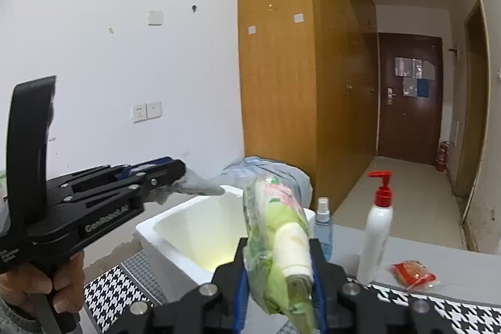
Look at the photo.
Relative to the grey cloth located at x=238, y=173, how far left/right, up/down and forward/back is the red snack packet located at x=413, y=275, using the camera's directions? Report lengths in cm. right 50.1 cm, down 23.2 cm and back 121.7 cm
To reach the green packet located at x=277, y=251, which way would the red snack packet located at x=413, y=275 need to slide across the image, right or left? left
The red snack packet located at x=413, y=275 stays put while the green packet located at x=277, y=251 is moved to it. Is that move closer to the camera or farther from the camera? farther
